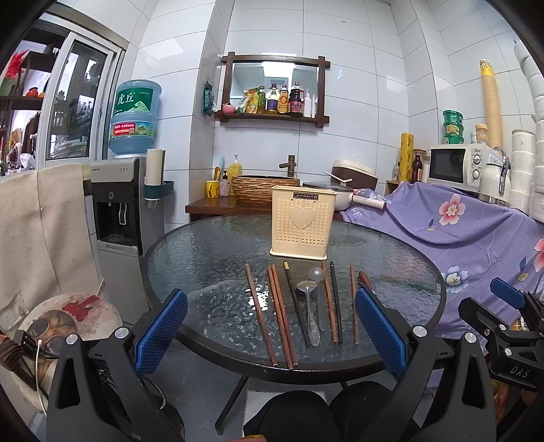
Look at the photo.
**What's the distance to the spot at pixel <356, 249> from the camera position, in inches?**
21.6 inches

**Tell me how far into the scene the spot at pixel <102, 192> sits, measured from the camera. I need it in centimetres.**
75.7 centimetres

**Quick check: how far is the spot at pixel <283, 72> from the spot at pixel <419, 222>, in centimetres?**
131.9 centimetres

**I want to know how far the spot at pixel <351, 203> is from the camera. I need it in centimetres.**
101.7 centimetres

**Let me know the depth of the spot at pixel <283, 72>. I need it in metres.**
1.193 metres

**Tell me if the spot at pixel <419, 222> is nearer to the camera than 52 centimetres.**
no

